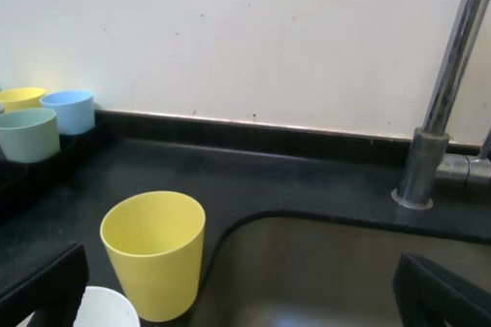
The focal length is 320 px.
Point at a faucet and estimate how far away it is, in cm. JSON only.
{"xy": [432, 163], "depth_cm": 35.4}
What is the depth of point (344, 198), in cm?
39.9
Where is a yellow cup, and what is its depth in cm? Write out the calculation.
Position in the image: (151, 231)
Edge pixels: (140, 194), (187, 308)
Span in the image = sqrt((187 - 140)**2 + (308 - 194)**2) = 123 px
Physical span ~ 9.9 cm
Depth = focal length * physical span / span in the image = 320 * 9.9 / 123 = 25.8 cm
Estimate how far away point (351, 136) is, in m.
0.463
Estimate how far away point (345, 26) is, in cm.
41.5
